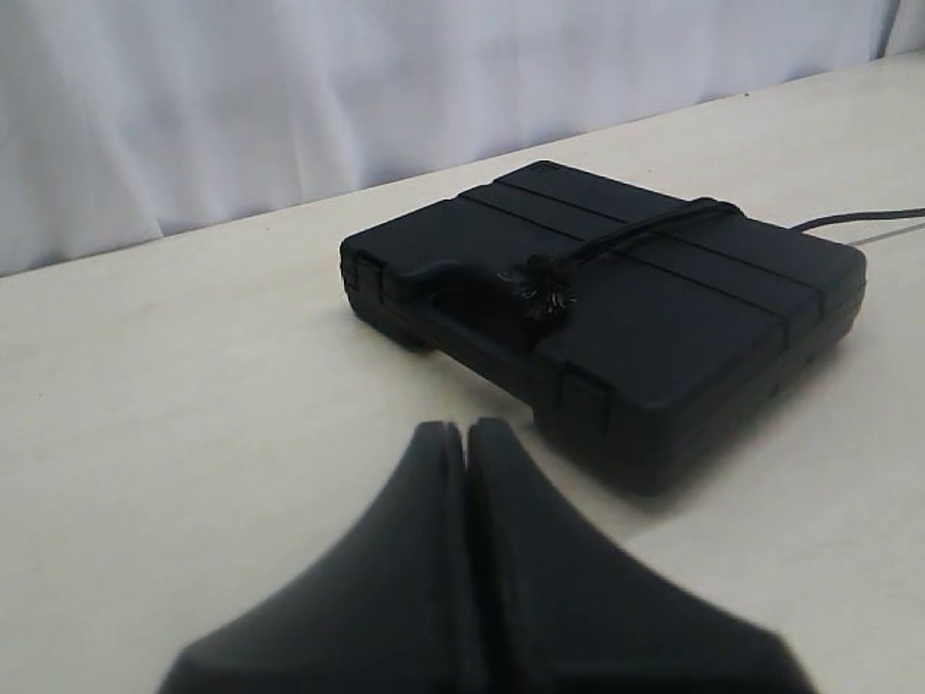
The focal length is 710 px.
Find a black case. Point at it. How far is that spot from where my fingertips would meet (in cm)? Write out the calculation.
Where the fingertips would meet: pixel (469, 504), depth ≈ 12.0 cm
Black case: pixel (688, 326), depth ≈ 36.3 cm
Ahead = object depth - fingertip depth = 36.3 - 12.0 = 24.3 cm
Right of the fingertips ≈ 11.5 cm
Down from the fingertips ≈ -2.6 cm
Total distance = sqrt(ahead^2 + right^2 + down^2) = sqrt(24.3^2 + 11.5^2 + (-2.6)^2) = 27.0 cm
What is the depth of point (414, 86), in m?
0.680
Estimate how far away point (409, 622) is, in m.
0.060
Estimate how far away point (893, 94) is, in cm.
83.0
